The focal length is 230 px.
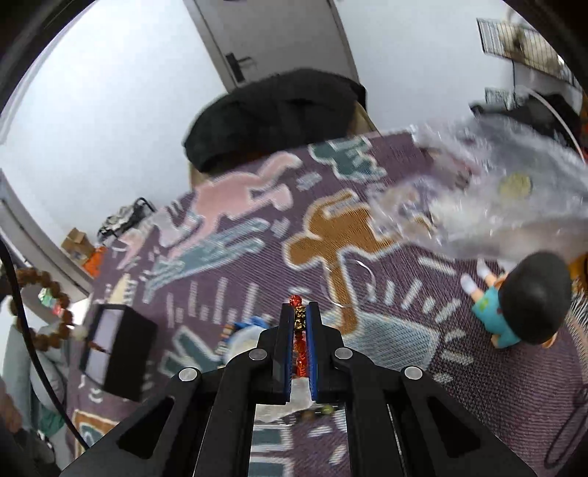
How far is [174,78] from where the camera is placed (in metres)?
1.00

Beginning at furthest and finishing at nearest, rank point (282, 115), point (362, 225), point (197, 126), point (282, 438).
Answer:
point (197, 126)
point (282, 115)
point (362, 225)
point (282, 438)

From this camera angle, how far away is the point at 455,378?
124mm

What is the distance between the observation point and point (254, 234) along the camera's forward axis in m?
0.30

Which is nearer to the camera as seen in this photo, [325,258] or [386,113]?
[325,258]

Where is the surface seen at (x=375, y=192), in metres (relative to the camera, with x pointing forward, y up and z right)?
(0.282, 0.080, 0.104)

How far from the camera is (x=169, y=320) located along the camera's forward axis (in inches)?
10.00

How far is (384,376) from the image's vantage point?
68 mm

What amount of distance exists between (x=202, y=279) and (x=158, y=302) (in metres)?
0.09

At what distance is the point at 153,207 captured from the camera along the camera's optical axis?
166.8 centimetres

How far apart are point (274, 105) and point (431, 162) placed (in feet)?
1.29

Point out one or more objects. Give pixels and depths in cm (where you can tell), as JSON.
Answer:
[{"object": "black box", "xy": [118, 349], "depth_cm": 18.3}, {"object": "thin silver bangle", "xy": [346, 283]}, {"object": "crumpled clear plastic bag", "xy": [496, 206]}, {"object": "patterned cloth", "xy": [397, 341], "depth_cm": 16.3}, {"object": "red bead bracelet", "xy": [300, 352]}]

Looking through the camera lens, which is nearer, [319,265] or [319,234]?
[319,265]

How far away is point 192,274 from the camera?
0.971ft

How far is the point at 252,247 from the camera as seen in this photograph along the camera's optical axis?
28.8cm

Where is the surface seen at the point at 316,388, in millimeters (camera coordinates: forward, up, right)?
(65, -45, 6)

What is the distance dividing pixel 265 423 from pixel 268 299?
12.6cm

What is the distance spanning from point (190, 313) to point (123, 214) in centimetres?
179.2
